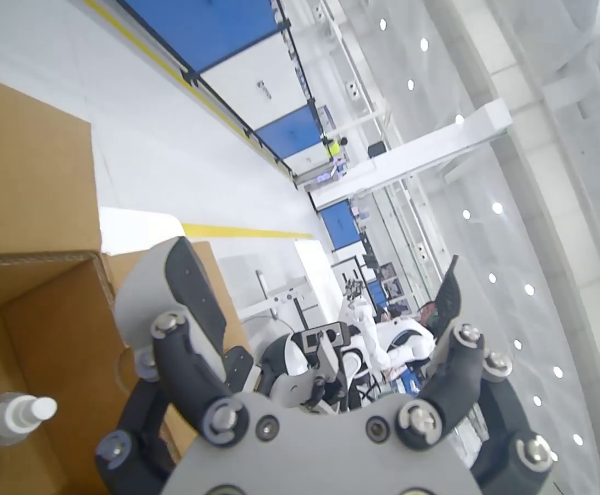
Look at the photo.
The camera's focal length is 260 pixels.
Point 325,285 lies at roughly 6 feet from the camera.
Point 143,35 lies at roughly 7 feet from the camera.
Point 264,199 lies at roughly 12 feet from the camera.
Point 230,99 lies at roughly 10 feet from the camera.
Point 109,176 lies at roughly 4 feet from the camera.
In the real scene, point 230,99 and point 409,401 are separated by 12 feet, point to point.
